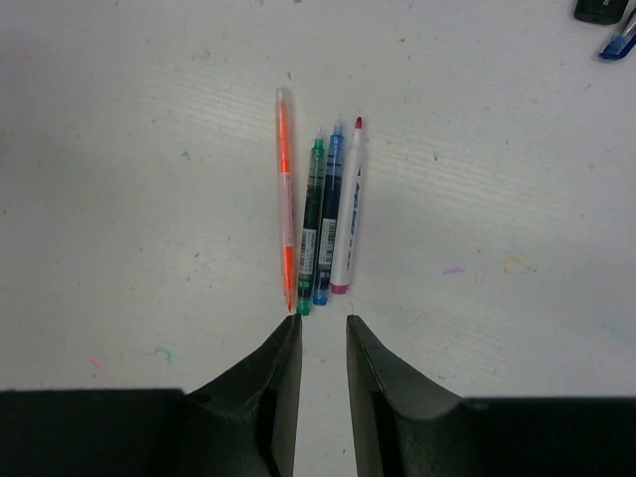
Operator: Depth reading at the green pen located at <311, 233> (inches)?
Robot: roughly 9.9in
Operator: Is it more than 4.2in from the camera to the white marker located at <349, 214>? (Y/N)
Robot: Y
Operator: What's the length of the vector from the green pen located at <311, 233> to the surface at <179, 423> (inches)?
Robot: roughly 8.6in
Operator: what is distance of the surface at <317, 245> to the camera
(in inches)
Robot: roughly 10.0in
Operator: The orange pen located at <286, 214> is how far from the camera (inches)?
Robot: roughly 9.9in
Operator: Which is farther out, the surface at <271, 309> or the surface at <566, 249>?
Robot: the surface at <271, 309>
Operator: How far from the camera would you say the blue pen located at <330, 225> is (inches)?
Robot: roughly 9.8in
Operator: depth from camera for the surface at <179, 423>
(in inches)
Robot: roughly 1.3in
